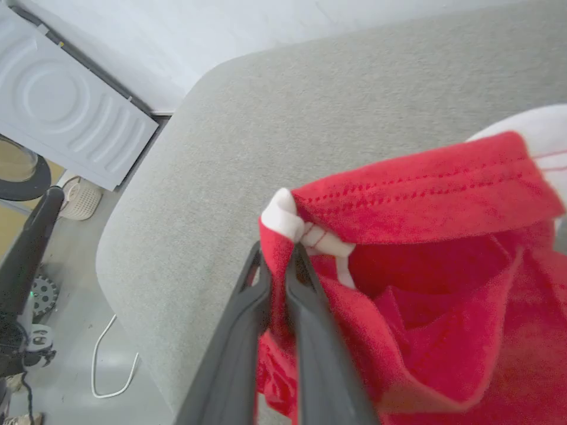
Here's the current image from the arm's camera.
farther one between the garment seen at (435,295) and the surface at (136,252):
The surface at (136,252).
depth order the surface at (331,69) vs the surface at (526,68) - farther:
The surface at (331,69).
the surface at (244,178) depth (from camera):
13.8 inches.
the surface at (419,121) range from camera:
9.3 inches.
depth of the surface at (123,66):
40.4 inches.
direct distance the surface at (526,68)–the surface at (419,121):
3.0 inches.
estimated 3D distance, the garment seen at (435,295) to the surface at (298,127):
9.3 inches.
